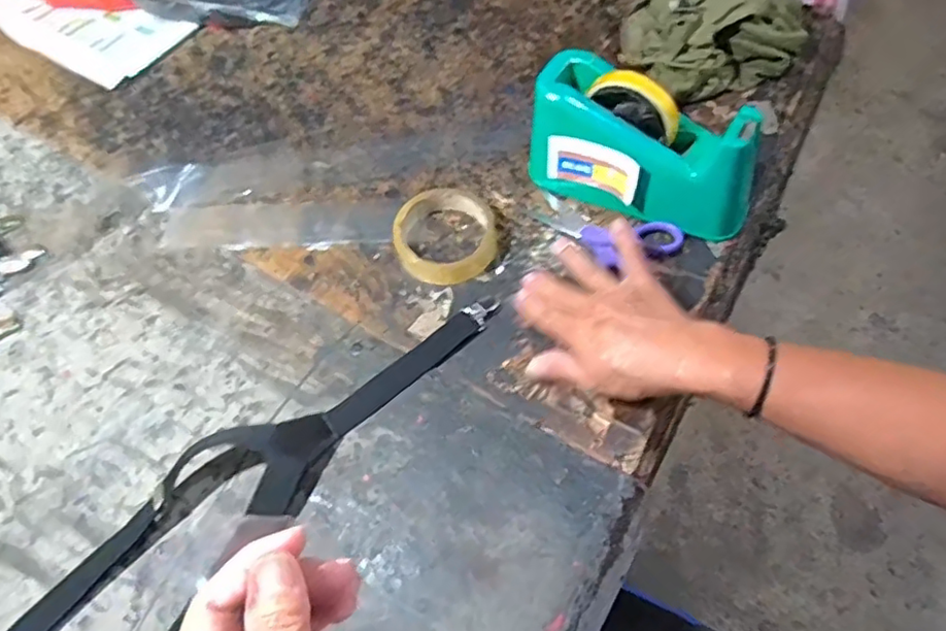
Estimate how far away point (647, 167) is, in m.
0.519
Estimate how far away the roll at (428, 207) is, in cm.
57.0
